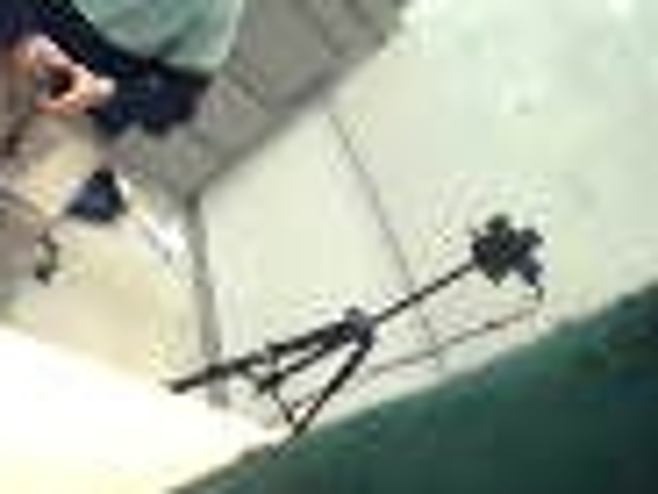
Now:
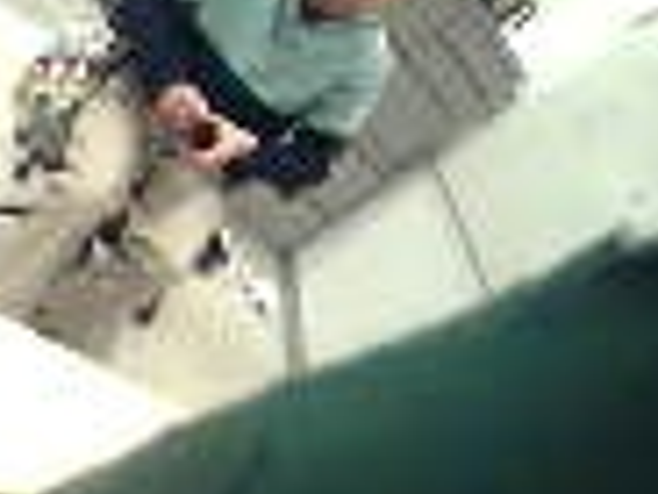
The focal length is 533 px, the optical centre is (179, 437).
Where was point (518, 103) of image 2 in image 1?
[404, 29]
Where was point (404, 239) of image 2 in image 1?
[296, 171]
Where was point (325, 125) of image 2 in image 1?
[184, 63]
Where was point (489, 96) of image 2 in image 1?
[375, 25]
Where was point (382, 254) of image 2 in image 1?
[274, 188]
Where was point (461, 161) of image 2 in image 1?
[351, 90]
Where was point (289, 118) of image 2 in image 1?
[151, 60]
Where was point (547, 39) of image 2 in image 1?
out of view
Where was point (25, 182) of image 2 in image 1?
out of view
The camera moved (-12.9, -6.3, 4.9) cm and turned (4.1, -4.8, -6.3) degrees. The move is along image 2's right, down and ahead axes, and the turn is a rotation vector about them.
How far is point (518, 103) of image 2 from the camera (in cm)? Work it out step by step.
In image 1: (404, 29)
Lens distortion: too large to triangulate
Depth ≈ 163.4 cm
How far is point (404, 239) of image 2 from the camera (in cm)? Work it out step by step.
In image 1: (296, 171)
Lens distortion: too large to triangulate
Depth ≈ 190.5 cm
